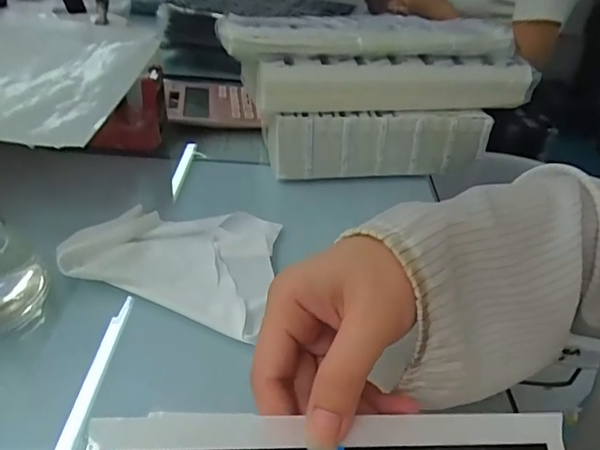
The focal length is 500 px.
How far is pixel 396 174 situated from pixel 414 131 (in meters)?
0.050

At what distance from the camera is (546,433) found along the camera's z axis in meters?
0.215

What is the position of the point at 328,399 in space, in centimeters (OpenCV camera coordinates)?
(1.2, 7.2, 20.5)

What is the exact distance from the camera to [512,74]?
19.60 inches

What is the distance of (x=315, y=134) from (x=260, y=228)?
0.376 feet

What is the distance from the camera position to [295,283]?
0.230 meters

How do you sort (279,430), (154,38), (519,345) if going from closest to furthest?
(279,430)
(519,345)
(154,38)

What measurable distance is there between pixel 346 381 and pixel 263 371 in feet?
0.129

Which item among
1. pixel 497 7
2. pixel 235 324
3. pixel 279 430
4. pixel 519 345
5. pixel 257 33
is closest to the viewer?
pixel 279 430

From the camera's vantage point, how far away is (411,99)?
1.565 ft

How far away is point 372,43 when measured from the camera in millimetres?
463

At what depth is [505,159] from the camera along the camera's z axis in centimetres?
95.3

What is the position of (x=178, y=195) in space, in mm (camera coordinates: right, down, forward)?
(-137, -33, 558)

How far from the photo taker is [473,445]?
212mm

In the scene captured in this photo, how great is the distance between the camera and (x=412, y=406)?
230 mm

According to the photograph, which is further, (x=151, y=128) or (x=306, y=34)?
(x=151, y=128)

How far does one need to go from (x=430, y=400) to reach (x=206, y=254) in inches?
8.24

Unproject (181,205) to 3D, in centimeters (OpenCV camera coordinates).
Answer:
(-13.5, -2.2, 56.6)

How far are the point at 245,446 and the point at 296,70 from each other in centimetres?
33.7

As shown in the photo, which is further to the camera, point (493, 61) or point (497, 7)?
point (497, 7)

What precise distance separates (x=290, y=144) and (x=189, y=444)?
0.312 meters

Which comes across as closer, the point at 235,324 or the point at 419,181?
the point at 235,324

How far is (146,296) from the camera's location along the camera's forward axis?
0.354m
